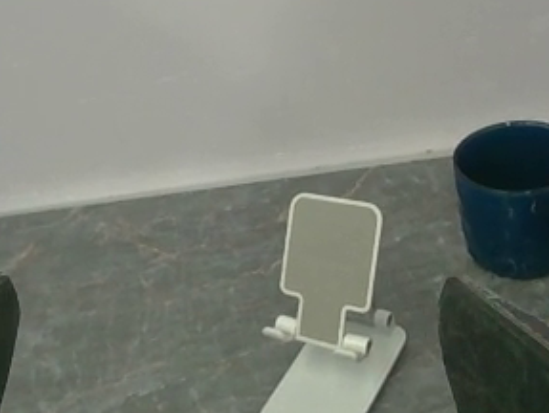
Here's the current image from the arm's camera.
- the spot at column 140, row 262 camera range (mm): 673
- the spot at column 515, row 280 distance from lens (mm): 557
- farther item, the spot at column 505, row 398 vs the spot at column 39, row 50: spot at column 39, row 50
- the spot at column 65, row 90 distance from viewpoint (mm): 732
